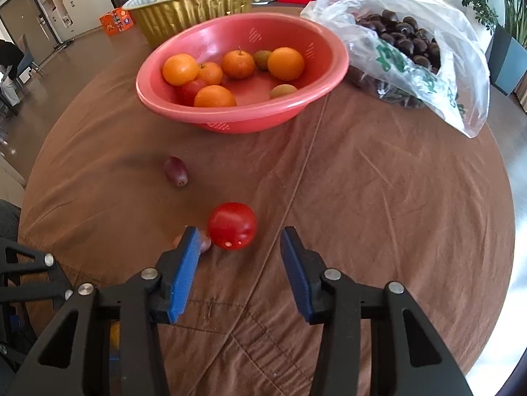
For this photo, is the gold foil tray or the red tomato closer to the camera? Answer: The red tomato.
Looking at the picture, what's the actual width of the red tomato? Say it as you would aloud. Answer: Thirty-one millimetres.
How far from the camera would you say the round bench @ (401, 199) is? Say it as you would aloud. Answer: One hundred thirty-nine millimetres.
